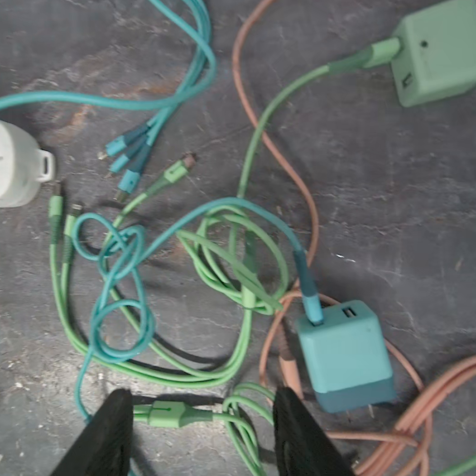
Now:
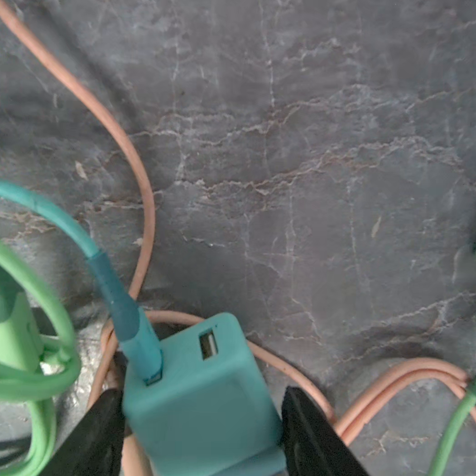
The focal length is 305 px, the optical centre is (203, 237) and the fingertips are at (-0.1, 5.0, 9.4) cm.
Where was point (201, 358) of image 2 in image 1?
[346, 317]
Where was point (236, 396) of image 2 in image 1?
[367, 335]
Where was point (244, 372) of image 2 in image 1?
[372, 322]
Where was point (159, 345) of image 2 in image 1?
[321, 308]
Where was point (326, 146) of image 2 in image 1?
[425, 210]
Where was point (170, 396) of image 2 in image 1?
[328, 333]
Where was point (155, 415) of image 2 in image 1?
[317, 343]
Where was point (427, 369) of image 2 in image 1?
out of view
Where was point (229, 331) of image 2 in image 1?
[362, 308]
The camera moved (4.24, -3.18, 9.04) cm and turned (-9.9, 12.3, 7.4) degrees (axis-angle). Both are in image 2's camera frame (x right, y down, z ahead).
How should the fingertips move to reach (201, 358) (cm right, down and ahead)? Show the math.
In image 1: (346, 317)
Lens distortion: small
Without the rotation = (346, 317) rotated by (9.9, -12.3, -7.4) degrees = (275, 246)
Shift in y = 246 - 358 = -112 px
Pixels from centre = 246 - 237 = 9 px
Depth = (focal length × move down - pixels from centre × move ahead) / shift = (305 × (-3.18) - 9 × 9.04) / (-112) = (-969.9 - 81.36) / (-112) = -1051.26 / (-112) = 9.4 cm
Right of the camera ≈ -0.1 cm
Down from the camera ≈ 3.5 cm
From the fingertips = (right, down, depth) - fingertips = (-0.1, 3.5, 9.4) - (-0.1, 5.0, 9.4) = (0.0, -1.5, 0.0) cm
Between the fingers? maybe
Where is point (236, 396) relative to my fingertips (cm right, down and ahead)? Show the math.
In image 1: (367, 335)
Lens distortion: small
Without the rotation = (367, 335) rotated by (9.9, -12.3, -7.4) degrees = (293, 258)
Shift in y = 258 - 396 = -138 px
Pixels from centre = 258 - 237 = 21 px
Depth = (focal length × move down - pixels from centre × move ahead) / shift = (305 × (-3.18) - 21 × 9.04) / (-138) = (-969.9 - 189.84) / (-138) = -1159.74 / (-138) = 8.4 cm
Right of the camera ≈ 0.9 cm
Down from the camera ≈ 4.1 cm
From the fingertips = (right, down, depth) - fingertips = (0.9, 4.1, 8.4) - (-0.1, 5.0, 9.4) = (1.0, -0.9, -1.0) cm
Between the fingers? maybe
